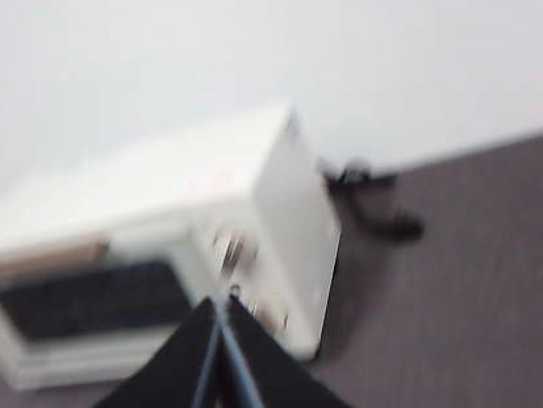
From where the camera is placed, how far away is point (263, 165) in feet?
1.688

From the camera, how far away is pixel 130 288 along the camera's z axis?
1.816 ft

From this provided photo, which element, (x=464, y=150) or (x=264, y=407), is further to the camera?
(x=464, y=150)

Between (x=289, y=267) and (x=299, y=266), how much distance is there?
26mm

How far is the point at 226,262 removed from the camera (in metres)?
0.486

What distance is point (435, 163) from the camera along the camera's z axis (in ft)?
2.786

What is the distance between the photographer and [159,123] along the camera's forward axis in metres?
0.889

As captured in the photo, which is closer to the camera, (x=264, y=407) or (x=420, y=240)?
(x=264, y=407)

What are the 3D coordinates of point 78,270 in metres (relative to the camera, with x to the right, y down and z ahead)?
(-0.184, 0.064, 0.554)

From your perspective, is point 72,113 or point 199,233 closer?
point 199,233

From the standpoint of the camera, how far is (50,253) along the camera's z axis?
536 mm

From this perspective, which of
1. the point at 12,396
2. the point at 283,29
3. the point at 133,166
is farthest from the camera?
the point at 283,29

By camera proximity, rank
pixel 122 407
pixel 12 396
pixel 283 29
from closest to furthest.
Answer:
pixel 122 407 → pixel 12 396 → pixel 283 29

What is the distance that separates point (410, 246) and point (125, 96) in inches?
18.45

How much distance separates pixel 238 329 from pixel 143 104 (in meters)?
0.806

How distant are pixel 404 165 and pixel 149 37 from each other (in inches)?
16.07

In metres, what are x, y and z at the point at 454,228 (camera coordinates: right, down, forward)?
(0.207, 0.027, 0.694)

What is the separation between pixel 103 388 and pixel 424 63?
564mm

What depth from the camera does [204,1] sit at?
79.1 centimetres

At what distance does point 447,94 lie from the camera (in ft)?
2.665

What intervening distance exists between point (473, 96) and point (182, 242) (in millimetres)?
488

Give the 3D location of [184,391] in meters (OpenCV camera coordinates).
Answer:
(-0.013, 0.028, 0.088)

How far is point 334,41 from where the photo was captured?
0.793m
